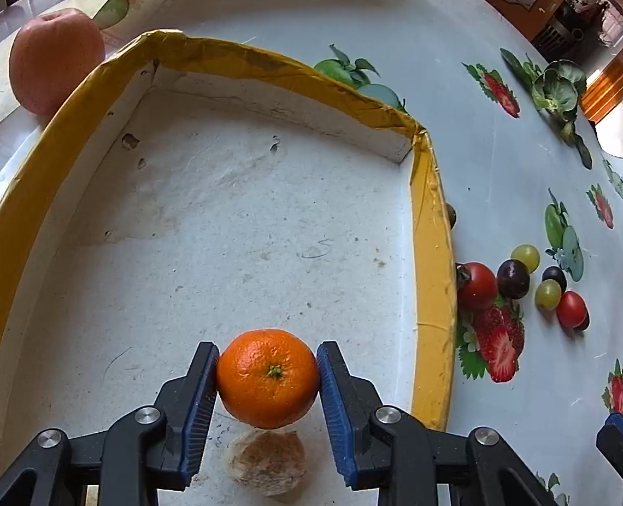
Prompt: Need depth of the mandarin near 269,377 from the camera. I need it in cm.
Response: 9.9 centimeters

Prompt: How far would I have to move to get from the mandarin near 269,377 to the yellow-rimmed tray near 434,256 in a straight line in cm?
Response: 10.7 centimeters

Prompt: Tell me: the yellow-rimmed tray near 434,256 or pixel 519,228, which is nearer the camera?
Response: The yellow-rimmed tray near 434,256

